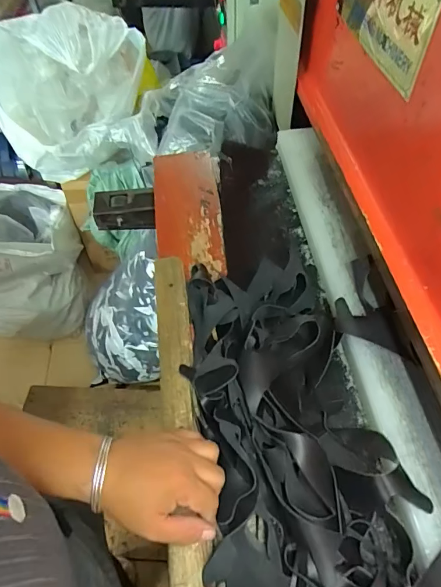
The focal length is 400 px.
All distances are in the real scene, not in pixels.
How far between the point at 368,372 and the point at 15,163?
148.7 centimetres

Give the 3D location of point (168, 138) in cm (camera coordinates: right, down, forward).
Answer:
(-11.7, -34.5, 89.6)

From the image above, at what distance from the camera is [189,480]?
35.9 cm

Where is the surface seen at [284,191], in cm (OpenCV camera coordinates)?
(11.5, -18.5, 73.2)

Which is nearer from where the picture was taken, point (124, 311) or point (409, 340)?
point (409, 340)

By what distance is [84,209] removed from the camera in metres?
1.506

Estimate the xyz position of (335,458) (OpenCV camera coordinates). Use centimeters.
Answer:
(13.1, 18.8, 46.1)

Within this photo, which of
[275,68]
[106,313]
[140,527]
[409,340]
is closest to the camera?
[140,527]

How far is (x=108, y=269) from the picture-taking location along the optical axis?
5.866 ft

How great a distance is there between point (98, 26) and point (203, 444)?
45.26 inches

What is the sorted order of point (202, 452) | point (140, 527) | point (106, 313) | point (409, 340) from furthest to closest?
point (106, 313) → point (409, 340) → point (202, 452) → point (140, 527)

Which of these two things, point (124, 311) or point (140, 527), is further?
point (124, 311)

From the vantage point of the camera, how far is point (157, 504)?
13.59 inches

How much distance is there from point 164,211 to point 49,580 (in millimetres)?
649

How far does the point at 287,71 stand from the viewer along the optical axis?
3.634ft

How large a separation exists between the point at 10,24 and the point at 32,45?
0.191 ft

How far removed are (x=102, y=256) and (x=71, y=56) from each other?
818 millimetres

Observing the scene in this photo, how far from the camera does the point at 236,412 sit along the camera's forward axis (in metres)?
0.452

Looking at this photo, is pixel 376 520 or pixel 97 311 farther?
pixel 97 311

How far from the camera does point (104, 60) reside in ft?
3.710

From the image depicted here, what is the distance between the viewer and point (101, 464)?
362 millimetres

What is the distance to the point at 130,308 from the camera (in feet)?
4.313

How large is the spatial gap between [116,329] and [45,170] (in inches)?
21.12
